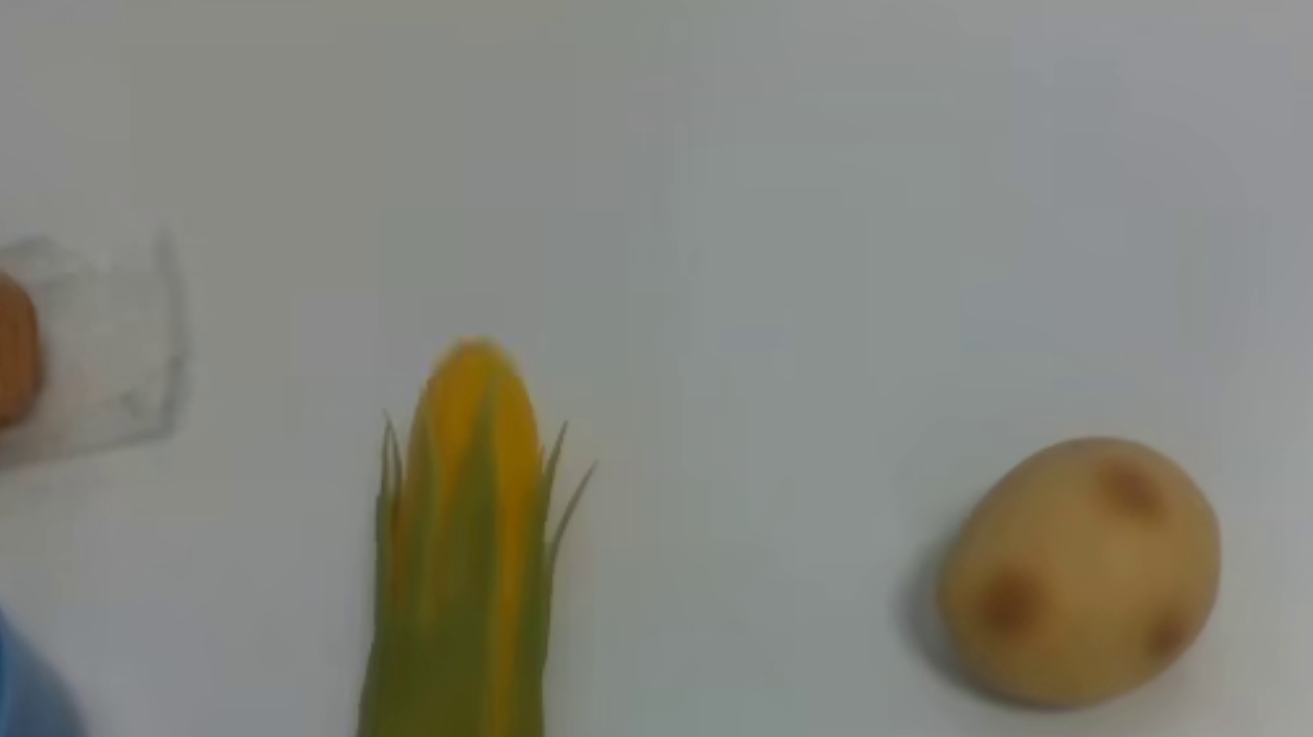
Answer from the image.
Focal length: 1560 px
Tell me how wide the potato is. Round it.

8 centimetres

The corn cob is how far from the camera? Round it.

40 centimetres

